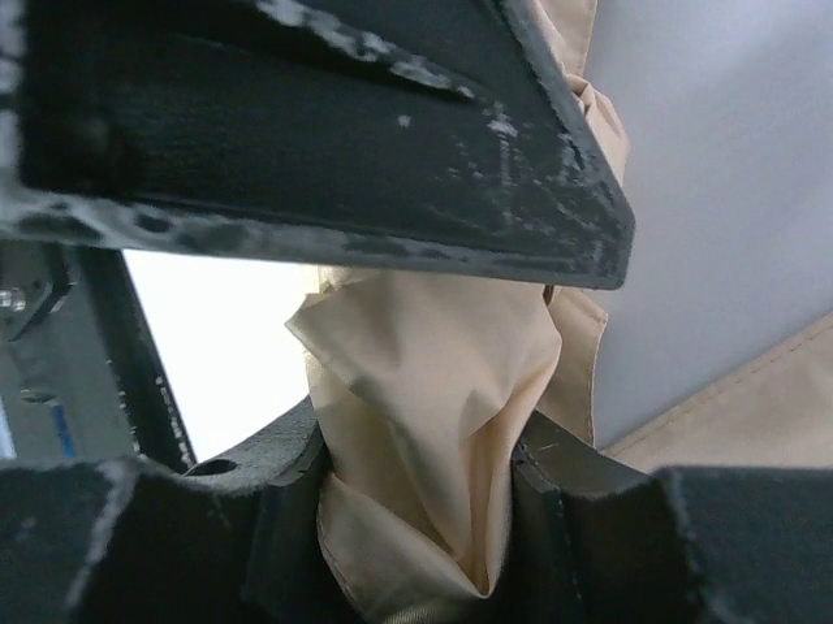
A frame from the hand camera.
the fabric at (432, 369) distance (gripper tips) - 6.8cm
